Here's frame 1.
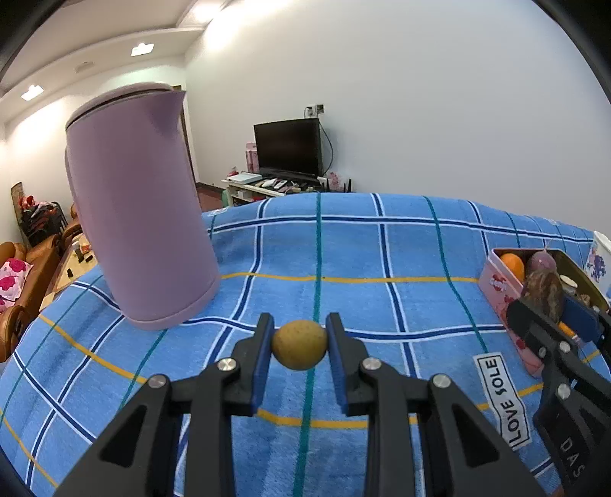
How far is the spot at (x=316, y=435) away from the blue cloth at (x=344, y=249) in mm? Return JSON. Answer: {"answer_mm": 201}
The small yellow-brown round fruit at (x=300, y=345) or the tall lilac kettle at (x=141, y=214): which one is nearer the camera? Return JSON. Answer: {"answer": "small yellow-brown round fruit"}
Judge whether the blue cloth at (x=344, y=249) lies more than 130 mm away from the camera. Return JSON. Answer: {"answer": true}
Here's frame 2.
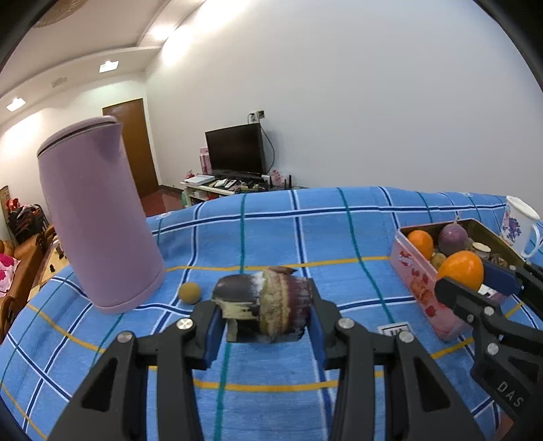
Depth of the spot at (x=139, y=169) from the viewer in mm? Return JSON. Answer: {"answer_mm": 3501}
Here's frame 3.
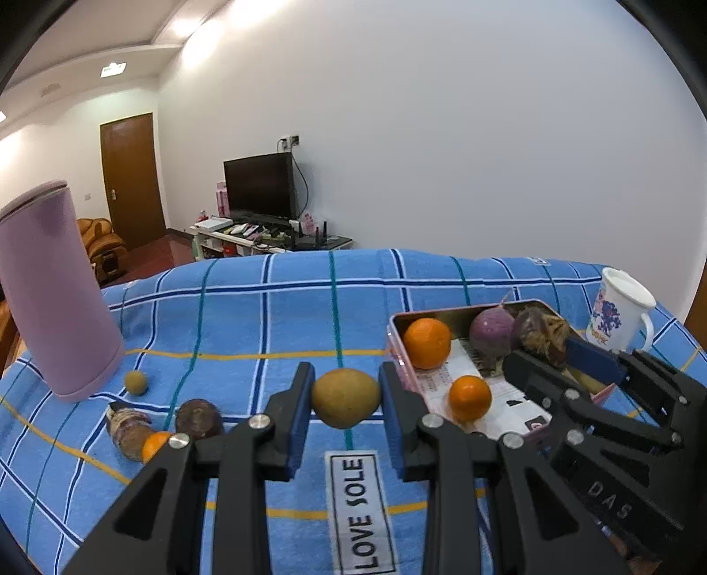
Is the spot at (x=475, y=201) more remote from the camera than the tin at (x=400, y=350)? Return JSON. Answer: {"answer": true}
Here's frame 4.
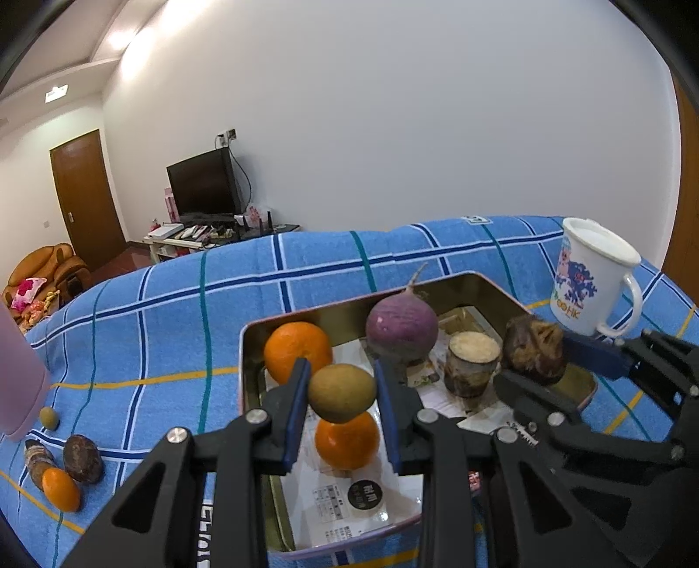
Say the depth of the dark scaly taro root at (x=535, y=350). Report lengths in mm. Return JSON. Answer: {"answer_mm": 107}
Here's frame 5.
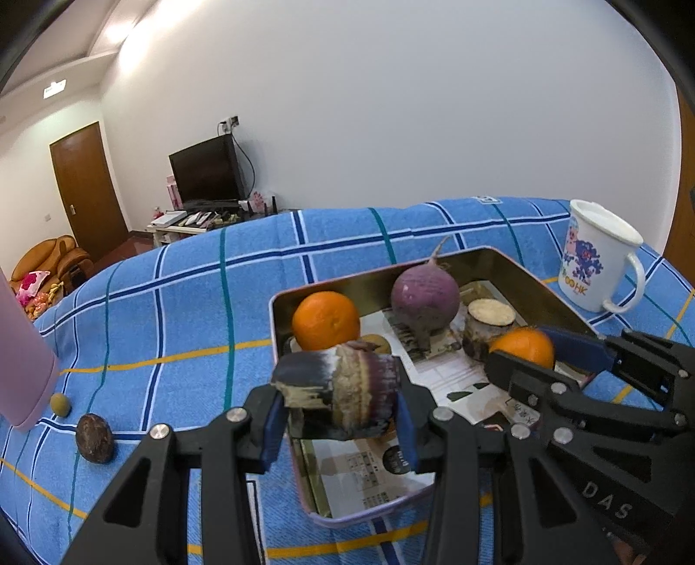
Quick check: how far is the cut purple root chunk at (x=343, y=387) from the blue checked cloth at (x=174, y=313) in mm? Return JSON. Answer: {"answer_mm": 206}
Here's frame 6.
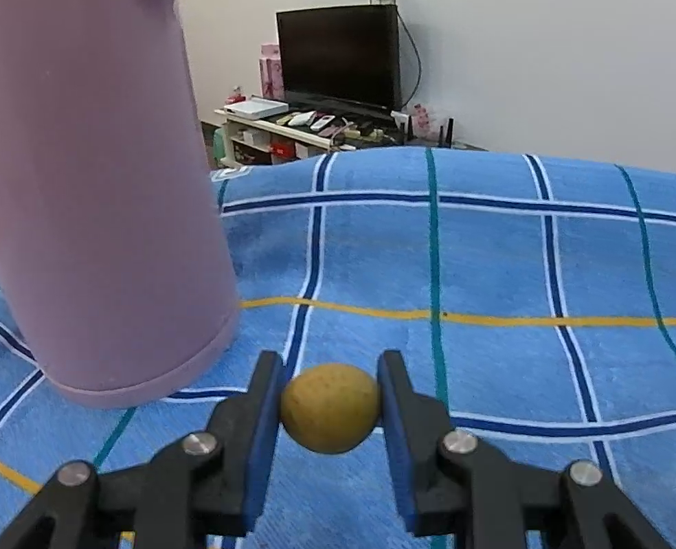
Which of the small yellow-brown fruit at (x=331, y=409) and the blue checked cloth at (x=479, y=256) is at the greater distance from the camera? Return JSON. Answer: {"answer": "blue checked cloth"}
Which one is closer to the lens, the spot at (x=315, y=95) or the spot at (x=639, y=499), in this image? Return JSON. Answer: {"answer": "spot at (x=639, y=499)"}
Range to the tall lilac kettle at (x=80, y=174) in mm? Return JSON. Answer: {"answer_mm": 137}
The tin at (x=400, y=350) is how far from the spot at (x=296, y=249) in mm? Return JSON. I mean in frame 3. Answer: {"answer_mm": 1307}
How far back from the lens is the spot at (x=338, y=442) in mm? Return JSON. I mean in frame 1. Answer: {"answer_mm": 112}
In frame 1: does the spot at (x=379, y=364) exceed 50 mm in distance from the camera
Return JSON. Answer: {"answer": true}
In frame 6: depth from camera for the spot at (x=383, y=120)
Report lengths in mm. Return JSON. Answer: {"answer_mm": 1592}
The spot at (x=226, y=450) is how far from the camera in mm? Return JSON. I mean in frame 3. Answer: {"answer_mm": 63}
